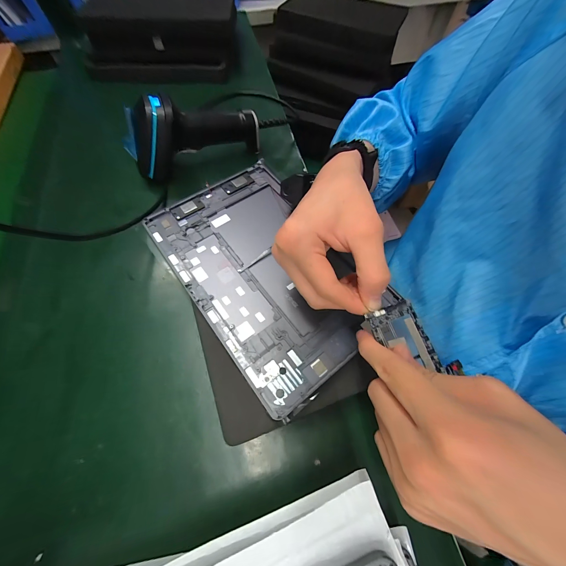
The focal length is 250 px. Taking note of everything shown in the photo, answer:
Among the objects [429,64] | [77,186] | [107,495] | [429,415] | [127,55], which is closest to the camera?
[429,415]

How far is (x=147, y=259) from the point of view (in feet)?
0.92

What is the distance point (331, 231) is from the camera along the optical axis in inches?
7.08

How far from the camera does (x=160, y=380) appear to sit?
239 mm

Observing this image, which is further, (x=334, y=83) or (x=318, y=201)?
(x=334, y=83)

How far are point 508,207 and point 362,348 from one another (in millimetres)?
163

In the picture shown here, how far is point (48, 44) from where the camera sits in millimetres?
550

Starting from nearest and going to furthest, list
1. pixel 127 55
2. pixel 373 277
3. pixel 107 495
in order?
pixel 373 277 < pixel 107 495 < pixel 127 55

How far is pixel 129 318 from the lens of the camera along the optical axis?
0.860 feet

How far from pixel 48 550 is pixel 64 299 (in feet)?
0.67

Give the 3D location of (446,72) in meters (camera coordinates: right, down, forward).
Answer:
(0.164, -0.211, 0.251)

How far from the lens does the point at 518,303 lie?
0.20 m

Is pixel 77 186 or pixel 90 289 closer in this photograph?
pixel 90 289

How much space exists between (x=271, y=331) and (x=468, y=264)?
0.627ft

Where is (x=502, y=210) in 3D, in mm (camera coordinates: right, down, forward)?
(177, -58, 203)

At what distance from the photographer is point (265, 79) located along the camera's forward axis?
1.579 ft

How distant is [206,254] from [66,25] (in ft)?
1.99

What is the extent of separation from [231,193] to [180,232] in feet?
0.27

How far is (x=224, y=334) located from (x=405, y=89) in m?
0.34

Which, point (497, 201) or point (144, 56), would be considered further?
point (144, 56)

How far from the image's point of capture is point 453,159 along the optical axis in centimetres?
22.8

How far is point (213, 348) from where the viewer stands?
23.0 centimetres

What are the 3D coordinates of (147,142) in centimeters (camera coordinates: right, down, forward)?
(-16.4, -16.9, 30.3)
